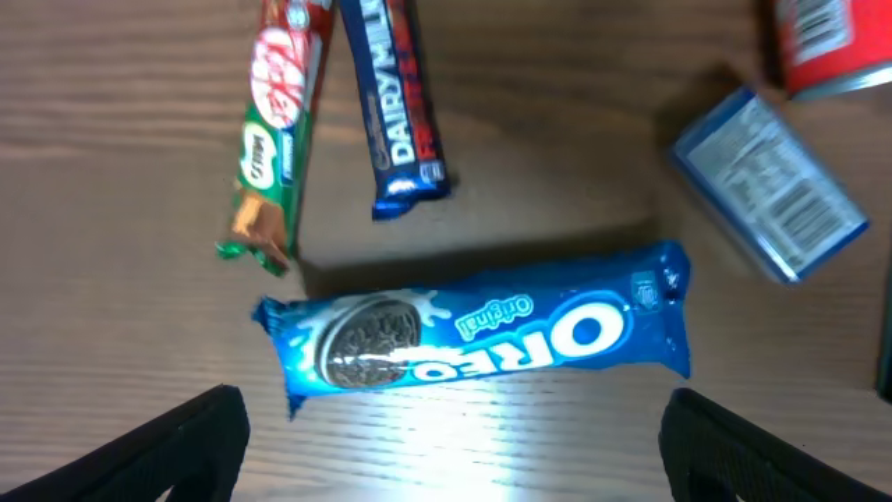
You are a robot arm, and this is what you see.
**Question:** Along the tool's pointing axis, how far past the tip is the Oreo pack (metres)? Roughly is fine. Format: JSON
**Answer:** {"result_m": 0.08}

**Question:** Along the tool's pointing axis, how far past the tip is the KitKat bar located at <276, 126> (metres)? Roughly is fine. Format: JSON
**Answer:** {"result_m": 0.14}

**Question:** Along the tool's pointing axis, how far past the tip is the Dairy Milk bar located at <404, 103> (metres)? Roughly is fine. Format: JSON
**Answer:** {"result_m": 0.14}

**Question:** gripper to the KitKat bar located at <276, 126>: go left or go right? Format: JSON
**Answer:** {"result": "left"}

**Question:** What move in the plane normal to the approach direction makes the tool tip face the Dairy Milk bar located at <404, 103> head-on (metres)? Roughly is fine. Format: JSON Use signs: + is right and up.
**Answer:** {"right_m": -0.02, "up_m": 0.04}

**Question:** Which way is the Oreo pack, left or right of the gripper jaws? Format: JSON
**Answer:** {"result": "right"}

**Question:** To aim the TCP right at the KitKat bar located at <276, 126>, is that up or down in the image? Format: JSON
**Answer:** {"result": "up"}

